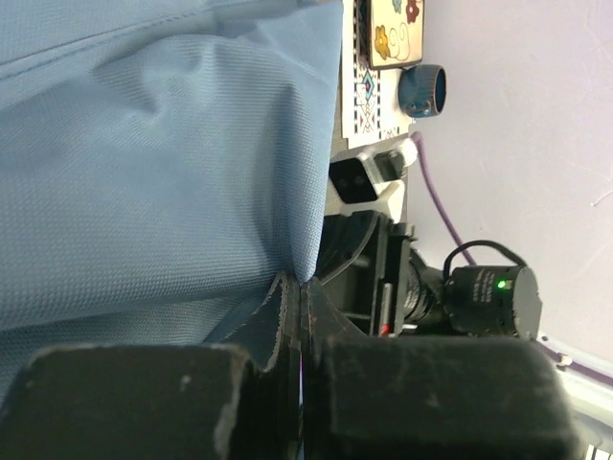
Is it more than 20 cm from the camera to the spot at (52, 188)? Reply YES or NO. NO
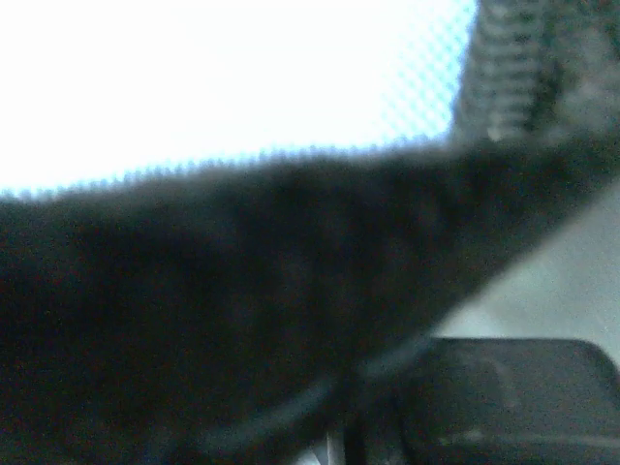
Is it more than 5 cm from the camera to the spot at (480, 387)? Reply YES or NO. NO
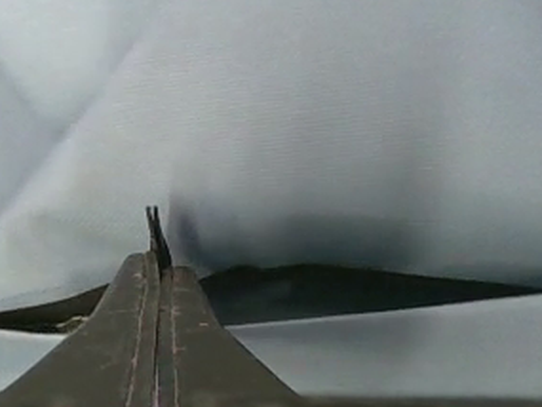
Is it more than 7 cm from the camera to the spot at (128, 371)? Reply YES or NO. YES
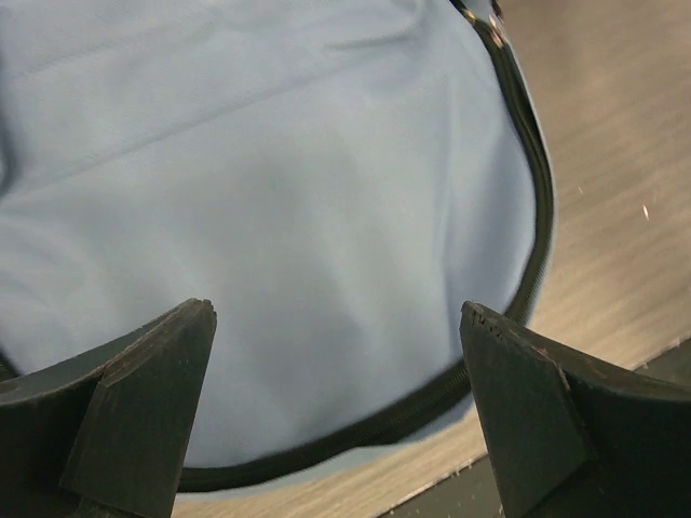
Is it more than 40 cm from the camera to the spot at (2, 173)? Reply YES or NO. NO
